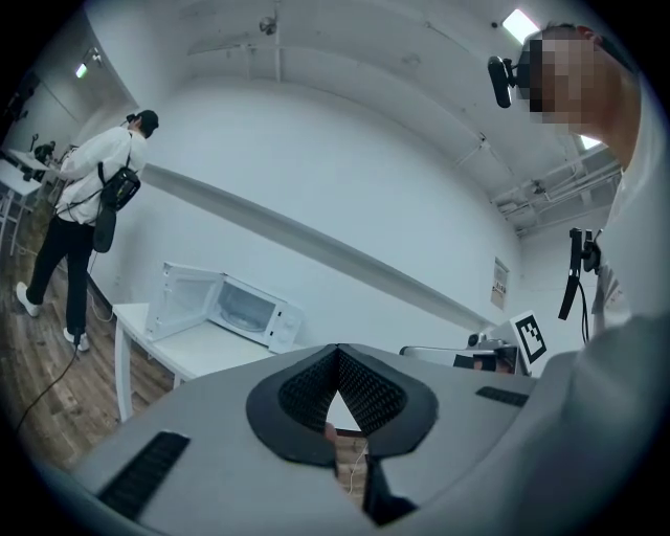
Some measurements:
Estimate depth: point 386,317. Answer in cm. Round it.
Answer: It's roughly 121 cm from the lens.
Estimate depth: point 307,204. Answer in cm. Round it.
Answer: It's roughly 103 cm from the lens.
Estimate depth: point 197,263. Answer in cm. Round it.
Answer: It's roughly 97 cm from the lens.
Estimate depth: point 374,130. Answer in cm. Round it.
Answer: It's roughly 128 cm from the lens.
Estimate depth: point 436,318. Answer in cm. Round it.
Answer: It's roughly 130 cm from the lens.
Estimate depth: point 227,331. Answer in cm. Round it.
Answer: It's roughly 66 cm from the lens.
